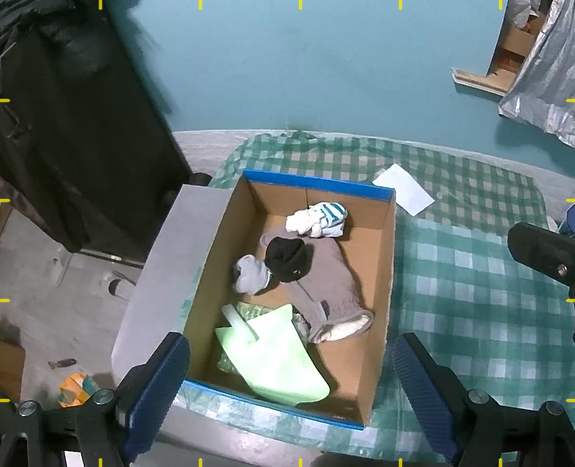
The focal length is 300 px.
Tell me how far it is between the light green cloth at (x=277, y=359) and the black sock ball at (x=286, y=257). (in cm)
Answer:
13.4 cm
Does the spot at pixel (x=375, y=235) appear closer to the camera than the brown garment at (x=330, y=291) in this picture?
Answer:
no
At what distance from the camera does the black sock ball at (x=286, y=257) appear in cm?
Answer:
39.5 cm
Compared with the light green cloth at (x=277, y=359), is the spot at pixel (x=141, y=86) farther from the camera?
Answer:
yes
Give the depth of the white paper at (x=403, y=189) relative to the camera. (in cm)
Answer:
89.9 cm
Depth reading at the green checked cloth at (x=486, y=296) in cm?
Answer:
40.0 cm
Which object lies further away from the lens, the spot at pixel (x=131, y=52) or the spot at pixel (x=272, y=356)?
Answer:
the spot at pixel (x=131, y=52)
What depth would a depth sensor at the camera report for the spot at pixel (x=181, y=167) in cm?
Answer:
123.3 cm
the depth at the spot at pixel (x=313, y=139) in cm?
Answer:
100.7 cm
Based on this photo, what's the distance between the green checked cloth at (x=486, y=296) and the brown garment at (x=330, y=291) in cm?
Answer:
26.9 cm
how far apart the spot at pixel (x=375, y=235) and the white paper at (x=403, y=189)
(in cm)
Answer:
50.3 cm
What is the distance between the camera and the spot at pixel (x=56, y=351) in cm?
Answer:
113.5 cm
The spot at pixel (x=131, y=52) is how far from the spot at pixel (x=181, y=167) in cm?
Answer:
57.1 cm
